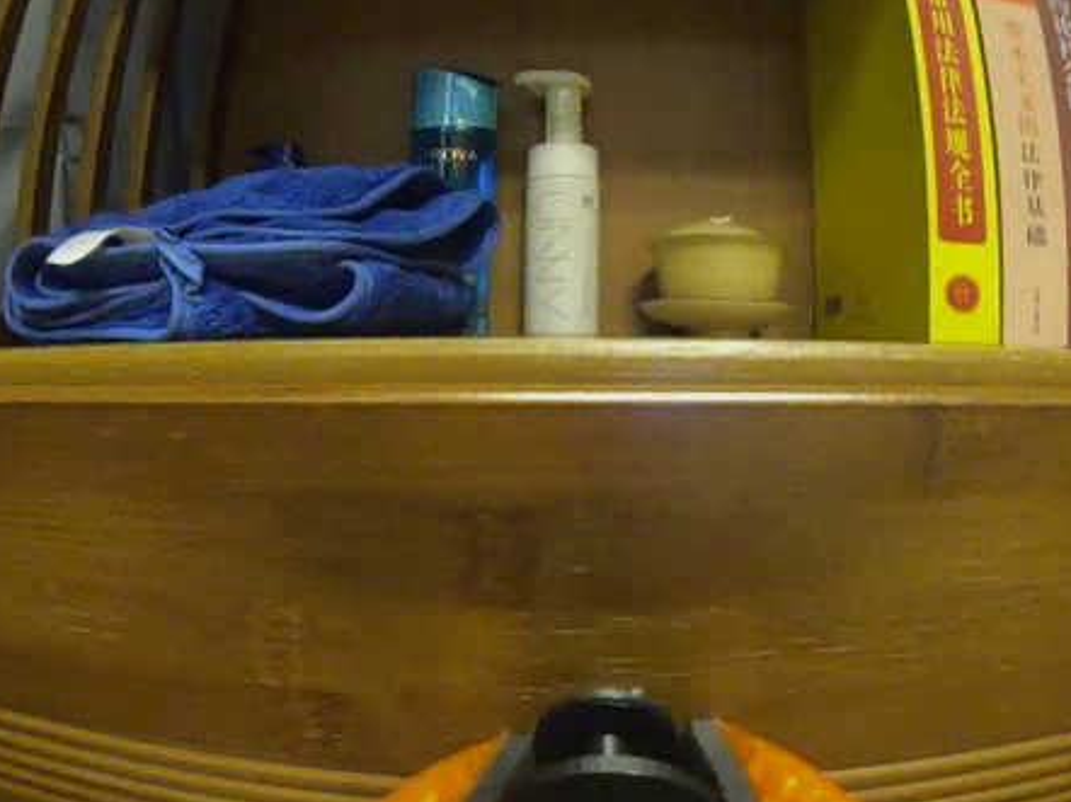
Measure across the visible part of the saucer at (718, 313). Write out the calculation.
Actual span ≈ 7.6 cm
Edges: (647, 315), (778, 318)
Apparent span = √((778 - 647)² + (318 - 315)²) = 131 px
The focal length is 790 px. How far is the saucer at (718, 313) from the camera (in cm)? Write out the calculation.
Distance from the camera = focal length · actual span / apparent span = 790 · 7.6 / 131 = 45.8 cm
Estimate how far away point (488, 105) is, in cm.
44.2
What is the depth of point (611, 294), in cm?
51.5
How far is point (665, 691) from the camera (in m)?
0.14
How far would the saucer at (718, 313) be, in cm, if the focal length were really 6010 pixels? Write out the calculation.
Distance from the camera = focal length · actual span / apparent span = 6010 · 7.6 / 131 = 348.7 cm
